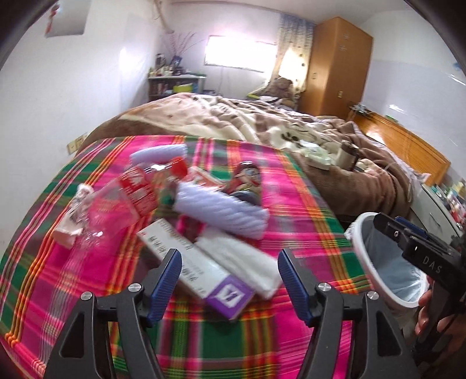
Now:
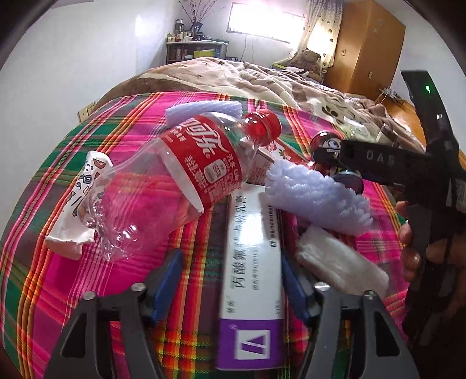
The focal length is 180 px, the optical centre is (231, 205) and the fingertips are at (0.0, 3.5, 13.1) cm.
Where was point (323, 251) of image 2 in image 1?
[212, 242]
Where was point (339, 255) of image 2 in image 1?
[226, 245]
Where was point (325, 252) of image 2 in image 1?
[213, 242]
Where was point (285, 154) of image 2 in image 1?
[201, 182]
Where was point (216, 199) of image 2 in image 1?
[143, 209]
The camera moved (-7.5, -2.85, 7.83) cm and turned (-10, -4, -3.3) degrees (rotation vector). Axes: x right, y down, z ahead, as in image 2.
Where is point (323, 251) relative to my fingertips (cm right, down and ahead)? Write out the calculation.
In image 1: (212, 242)
Lens distortion: too large to triangulate
Depth ≈ 11.5 cm
Right of the camera ≈ 6.7 cm
Down from the camera ≈ 3.3 cm
From the fingertips = (right, down, depth) - fingertips = (6.7, 3.3, 11.5) - (0.0, 3.5, 13.1) = (6.7, -0.2, -1.6) cm
Would the fingertips close on that exact spot? no
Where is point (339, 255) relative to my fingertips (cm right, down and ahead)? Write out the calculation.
In image 1: (226, 245)
Lens distortion: too large to triangulate
Depth ≈ 11.4 cm
Right of the camera ≈ 8.2 cm
Down from the camera ≈ 3.8 cm
From the fingertips = (right, down, depth) - fingertips = (8.2, 3.8, 11.4) - (0.0, 3.5, 13.1) = (8.2, 0.3, -1.7) cm
Would the fingertips close on that exact spot? no
